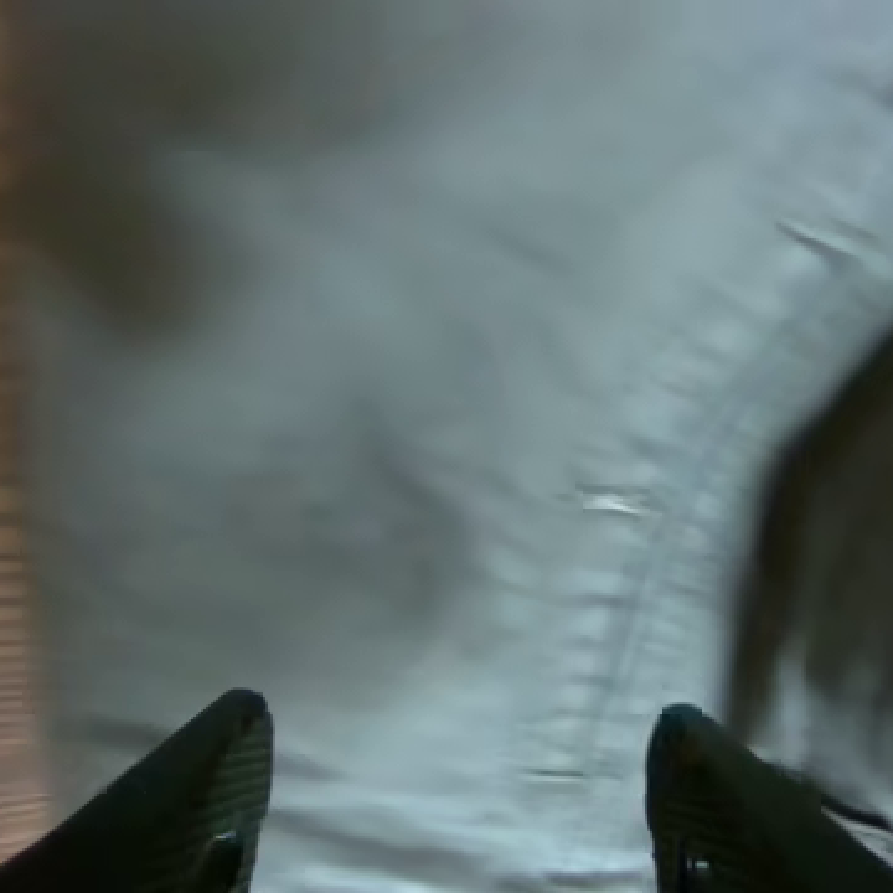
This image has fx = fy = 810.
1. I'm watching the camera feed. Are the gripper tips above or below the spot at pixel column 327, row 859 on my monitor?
above
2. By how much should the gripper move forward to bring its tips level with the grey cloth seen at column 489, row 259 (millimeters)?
109 mm
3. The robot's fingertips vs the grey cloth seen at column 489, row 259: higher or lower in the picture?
lower
